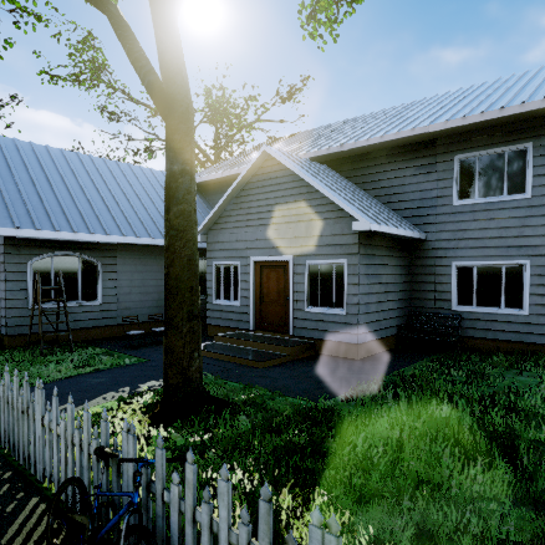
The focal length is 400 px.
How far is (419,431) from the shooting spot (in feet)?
15.9

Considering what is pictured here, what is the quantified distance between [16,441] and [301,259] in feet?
24.1

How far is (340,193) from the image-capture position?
10316 millimetres

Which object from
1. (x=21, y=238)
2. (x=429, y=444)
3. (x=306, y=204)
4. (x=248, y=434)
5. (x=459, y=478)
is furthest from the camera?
(x=21, y=238)

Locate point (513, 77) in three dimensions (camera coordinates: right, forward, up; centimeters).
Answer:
(856, 1341, 690)

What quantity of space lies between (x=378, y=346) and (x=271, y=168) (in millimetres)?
5932

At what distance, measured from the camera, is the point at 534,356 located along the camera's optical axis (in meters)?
9.10

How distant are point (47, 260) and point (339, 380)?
9.49 m

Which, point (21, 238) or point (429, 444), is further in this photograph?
point (21, 238)

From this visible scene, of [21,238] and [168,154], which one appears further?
[21,238]

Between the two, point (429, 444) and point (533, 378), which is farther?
point (533, 378)

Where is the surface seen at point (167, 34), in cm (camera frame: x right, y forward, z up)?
(-156, 649, 365)

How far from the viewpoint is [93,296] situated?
1354 cm

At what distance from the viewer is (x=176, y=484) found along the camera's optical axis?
291 centimetres

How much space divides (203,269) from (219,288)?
3.23 metres

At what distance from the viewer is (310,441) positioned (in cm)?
503

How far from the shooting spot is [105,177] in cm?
1573

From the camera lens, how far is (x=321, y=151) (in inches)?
530

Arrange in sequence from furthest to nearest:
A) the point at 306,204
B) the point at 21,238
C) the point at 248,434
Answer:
the point at 21,238
the point at 306,204
the point at 248,434

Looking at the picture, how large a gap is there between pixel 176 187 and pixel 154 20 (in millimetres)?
2591

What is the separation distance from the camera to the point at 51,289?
38.0 ft

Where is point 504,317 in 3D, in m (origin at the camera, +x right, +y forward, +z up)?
(6.21, 9.91, -1.21)

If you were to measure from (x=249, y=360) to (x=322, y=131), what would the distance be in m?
12.2
